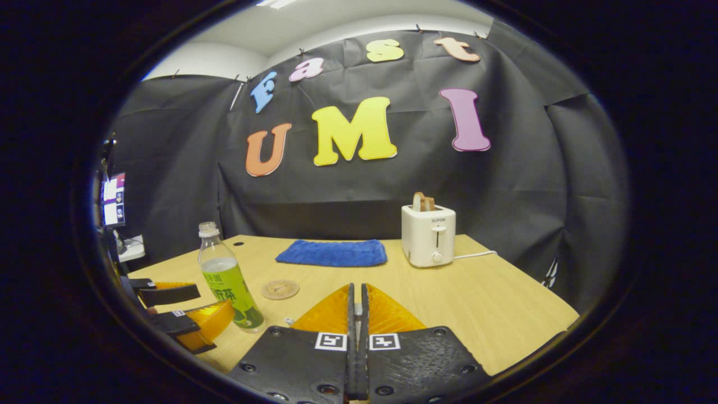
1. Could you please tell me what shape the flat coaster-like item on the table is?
It is round.
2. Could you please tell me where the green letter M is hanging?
The M is yellow, on the black backdrop.
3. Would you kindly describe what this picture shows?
A gripper reaches over a wooden table holding a bottle, a blue cloth, a coaster-like disc and a toaster, with colorful letters on a black cloth backdrop behind it.
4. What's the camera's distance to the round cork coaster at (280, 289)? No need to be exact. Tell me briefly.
The round cork coaster at (280, 289) sits about 0.34 metres away.
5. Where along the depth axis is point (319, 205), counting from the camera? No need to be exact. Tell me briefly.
Around 0.75 metres.
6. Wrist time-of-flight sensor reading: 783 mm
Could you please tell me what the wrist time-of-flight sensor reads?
783 mm
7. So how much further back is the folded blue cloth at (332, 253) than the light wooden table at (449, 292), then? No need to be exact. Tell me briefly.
Roughly 0.25 metres.
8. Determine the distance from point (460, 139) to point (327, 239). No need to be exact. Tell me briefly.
About 0.72 metres apart.
